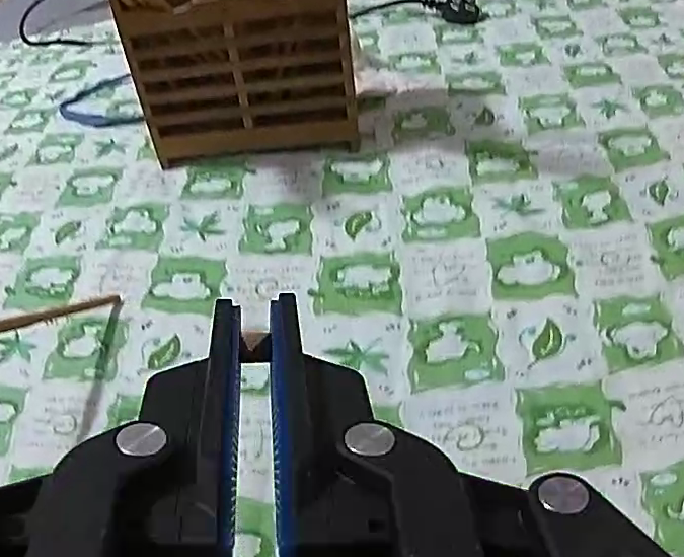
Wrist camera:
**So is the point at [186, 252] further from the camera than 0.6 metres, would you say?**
no

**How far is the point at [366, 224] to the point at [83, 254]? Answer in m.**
~0.173 metres

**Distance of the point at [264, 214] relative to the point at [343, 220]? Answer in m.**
~0.049 metres

